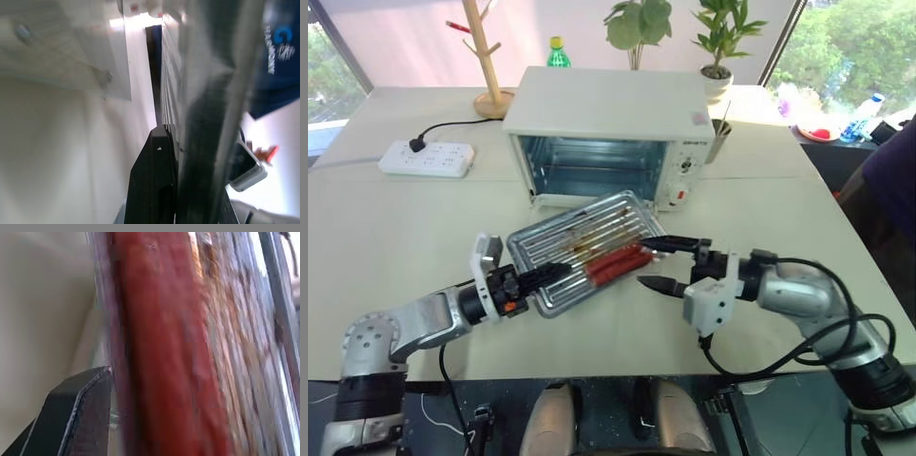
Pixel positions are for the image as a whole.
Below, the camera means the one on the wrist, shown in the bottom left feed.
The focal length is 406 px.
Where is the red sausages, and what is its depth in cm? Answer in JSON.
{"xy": [166, 338], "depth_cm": 10.9}
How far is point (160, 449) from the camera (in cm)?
10.5
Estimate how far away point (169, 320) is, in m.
0.112
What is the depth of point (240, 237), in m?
0.203
